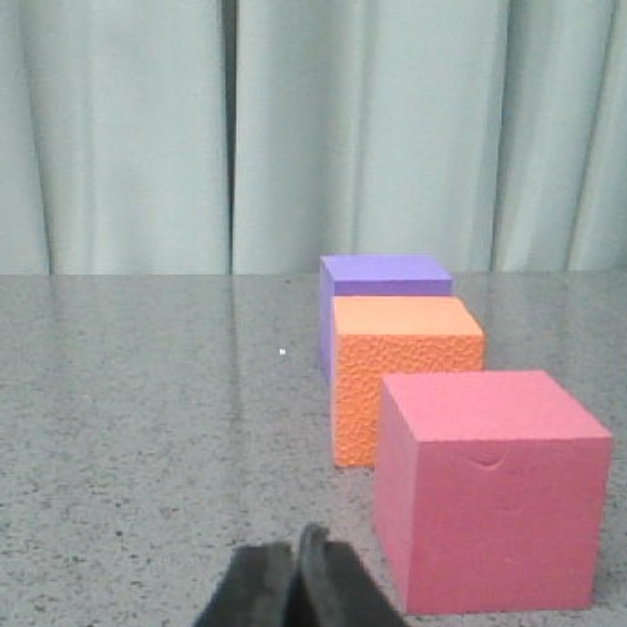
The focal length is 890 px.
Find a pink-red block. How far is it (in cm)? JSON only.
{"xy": [491, 462], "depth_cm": 26.6}
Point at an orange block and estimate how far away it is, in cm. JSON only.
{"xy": [382, 335], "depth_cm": 36.3}
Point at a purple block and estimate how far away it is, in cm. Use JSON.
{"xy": [346, 273], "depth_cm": 46.7}
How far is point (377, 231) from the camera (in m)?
0.724
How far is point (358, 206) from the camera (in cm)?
71.9
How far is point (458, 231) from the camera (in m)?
0.726
